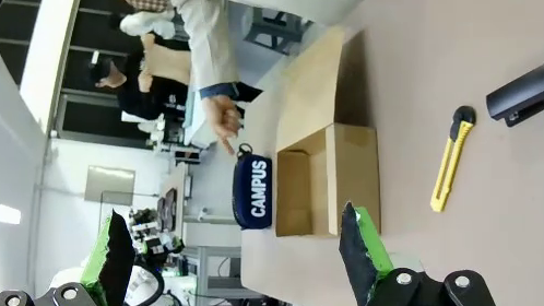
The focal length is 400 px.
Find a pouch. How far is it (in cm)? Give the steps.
Location: (255, 192)
Edge pixels: (252, 153), (252, 228)
Span in pixels = 228 - 153 = 75 px
Actual span ≈ 20.5 cm
Depth = focal length · actual span / span in pixels = 400 · 20.5 / 75 = 109.3 cm
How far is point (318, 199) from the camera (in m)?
0.819
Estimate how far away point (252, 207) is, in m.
1.046
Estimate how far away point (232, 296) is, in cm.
234.9
